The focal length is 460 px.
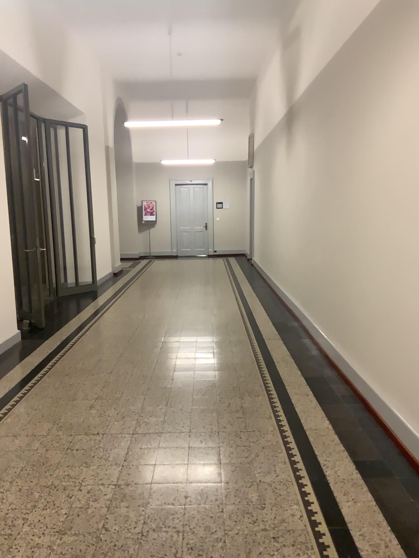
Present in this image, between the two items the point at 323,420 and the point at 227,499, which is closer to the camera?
the point at 227,499

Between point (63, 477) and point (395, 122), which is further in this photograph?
point (395, 122)

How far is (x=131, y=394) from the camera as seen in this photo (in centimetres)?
386

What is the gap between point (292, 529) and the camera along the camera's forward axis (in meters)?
2.25

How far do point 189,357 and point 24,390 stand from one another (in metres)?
1.61

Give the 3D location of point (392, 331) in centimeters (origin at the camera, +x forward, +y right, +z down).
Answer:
(306, 122, 39)

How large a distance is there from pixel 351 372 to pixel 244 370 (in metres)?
0.97

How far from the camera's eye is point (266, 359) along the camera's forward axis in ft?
15.2

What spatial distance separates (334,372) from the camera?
14.1 feet

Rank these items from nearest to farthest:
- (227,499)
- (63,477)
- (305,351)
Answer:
(227,499)
(63,477)
(305,351)

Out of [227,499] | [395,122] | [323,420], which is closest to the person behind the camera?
[227,499]

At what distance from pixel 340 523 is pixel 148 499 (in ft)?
3.26

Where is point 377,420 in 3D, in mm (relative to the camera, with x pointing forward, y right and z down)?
(3307, 1209, 1059)

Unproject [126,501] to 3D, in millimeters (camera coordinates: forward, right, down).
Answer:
(2465, -438, 1220)

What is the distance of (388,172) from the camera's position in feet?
10.4

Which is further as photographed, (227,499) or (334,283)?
(334,283)

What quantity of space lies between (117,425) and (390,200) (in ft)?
8.11

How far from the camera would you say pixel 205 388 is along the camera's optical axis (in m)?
3.99

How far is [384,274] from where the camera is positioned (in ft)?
10.6

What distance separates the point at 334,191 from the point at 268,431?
250 centimetres

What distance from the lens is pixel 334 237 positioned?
4602mm

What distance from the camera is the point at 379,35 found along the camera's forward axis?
3326 millimetres

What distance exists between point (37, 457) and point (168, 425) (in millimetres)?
894
